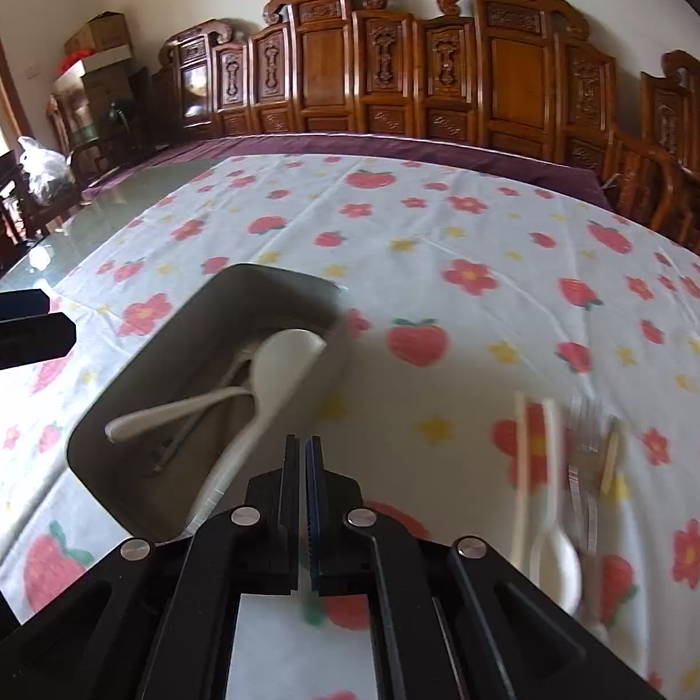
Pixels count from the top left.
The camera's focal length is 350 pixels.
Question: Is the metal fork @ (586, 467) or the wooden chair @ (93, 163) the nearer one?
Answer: metal fork

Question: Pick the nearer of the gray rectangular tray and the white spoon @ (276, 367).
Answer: white spoon

